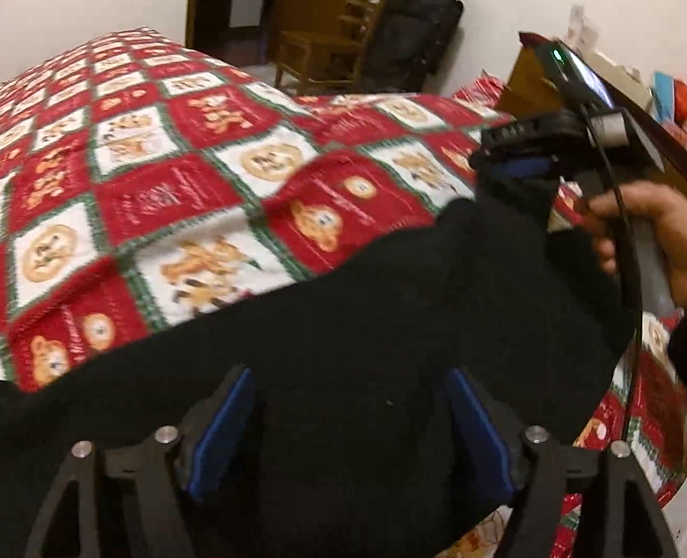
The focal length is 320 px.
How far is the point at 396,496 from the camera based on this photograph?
9.4cm

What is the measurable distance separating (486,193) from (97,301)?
0.274 metres

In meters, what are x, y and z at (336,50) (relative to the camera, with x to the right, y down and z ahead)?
(-0.043, -1.169, 1.331)

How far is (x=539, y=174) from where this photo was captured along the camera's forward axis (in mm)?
213

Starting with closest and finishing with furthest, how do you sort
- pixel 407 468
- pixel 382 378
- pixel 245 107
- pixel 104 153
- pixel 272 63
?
pixel 407 468
pixel 382 378
pixel 104 153
pixel 245 107
pixel 272 63

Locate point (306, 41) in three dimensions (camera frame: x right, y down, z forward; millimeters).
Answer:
(-184, -1159, 1238)

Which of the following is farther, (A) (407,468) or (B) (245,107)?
(B) (245,107)

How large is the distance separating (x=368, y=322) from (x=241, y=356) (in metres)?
0.055

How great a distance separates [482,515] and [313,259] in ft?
0.500

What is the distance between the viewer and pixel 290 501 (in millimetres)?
88

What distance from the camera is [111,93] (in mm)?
281

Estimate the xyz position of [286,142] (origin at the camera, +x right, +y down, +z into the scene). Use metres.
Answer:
(-0.046, -0.110, 0.239)

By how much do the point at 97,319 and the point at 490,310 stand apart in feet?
0.670

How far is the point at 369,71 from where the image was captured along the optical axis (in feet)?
4.744

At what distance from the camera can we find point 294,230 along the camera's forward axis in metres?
0.188

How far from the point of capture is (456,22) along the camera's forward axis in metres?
1.035

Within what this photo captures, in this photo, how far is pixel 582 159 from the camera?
169mm

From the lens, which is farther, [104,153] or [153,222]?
[104,153]

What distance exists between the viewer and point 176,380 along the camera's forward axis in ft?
0.346

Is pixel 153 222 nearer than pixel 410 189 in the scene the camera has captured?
Yes

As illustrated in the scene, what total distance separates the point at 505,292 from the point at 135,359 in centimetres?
18.6

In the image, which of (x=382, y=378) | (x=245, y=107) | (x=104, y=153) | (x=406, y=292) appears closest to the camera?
(x=382, y=378)

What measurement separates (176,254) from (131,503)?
0.126m
